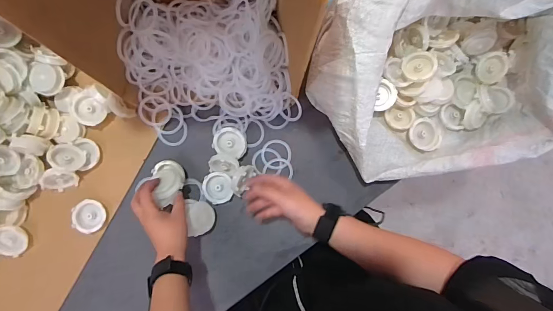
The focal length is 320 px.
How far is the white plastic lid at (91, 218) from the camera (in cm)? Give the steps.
Edges: (71, 216), (107, 216)
Real size ~ 6.6 cm
Size in the image = 107 - 71 = 36 px
Distance = focal length * real size / size in the image = 320 * 6.6 / 36 = 58.7 cm
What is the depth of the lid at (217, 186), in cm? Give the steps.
Edges: (217, 171), (217, 204)
Real size ~ 6.1 cm
Size in the image = 204 - 171 = 33 px
Distance = focal length * real size / size in the image = 320 * 6.1 / 33 = 59.2 cm
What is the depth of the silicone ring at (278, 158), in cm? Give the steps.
Edges: (277, 139), (277, 170)
Real size ~ 5.9 cm
Size in the image = 170 - 139 = 31 px
Distance = focal length * real size / size in the image = 320 * 5.9 / 31 = 60.9 cm
